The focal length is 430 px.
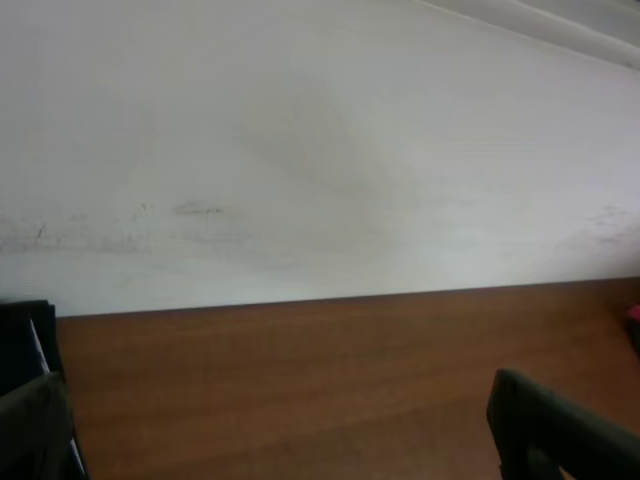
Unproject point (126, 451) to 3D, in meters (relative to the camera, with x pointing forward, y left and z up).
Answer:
(0.363, 0.170, -0.185)

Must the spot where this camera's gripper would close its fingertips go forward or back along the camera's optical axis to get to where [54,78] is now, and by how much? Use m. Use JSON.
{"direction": "forward", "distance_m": 0.113}

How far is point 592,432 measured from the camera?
6.9cm

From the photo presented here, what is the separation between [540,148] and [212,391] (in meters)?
0.387

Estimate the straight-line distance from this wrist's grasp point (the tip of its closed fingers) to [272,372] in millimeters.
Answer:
393

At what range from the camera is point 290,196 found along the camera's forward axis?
0.355 metres

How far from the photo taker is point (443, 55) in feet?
0.914

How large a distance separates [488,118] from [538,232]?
29.3 cm

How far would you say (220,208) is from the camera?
34.0 cm

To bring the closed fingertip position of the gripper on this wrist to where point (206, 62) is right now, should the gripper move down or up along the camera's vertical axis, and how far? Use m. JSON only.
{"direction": "up", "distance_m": 0.130}

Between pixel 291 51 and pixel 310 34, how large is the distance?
14 mm

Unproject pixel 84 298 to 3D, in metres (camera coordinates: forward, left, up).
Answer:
(0.388, 0.221, -0.055)

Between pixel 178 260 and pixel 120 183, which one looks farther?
pixel 178 260

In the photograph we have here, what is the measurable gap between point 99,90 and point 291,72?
0.351ft

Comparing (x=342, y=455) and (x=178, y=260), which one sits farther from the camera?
(x=342, y=455)

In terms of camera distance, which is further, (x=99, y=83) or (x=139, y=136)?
(x=139, y=136)

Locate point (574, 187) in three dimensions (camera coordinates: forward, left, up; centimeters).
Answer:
(49.6, -27.7, 5.8)

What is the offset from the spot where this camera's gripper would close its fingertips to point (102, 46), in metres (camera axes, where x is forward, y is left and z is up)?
(0.108, 0.098, 0.129)

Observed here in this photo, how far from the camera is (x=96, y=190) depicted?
28.0 cm

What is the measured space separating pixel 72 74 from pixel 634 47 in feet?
1.224

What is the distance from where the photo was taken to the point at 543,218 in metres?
0.545

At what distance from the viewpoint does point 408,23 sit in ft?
0.821

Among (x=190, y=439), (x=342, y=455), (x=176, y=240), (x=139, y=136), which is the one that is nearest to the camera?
(x=139, y=136)

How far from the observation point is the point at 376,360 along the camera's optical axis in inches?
21.25

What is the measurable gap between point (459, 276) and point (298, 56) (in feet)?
1.560

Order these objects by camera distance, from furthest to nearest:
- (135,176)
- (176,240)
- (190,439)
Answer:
1. (190,439)
2. (176,240)
3. (135,176)

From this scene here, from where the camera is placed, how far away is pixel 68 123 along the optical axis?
0.233m
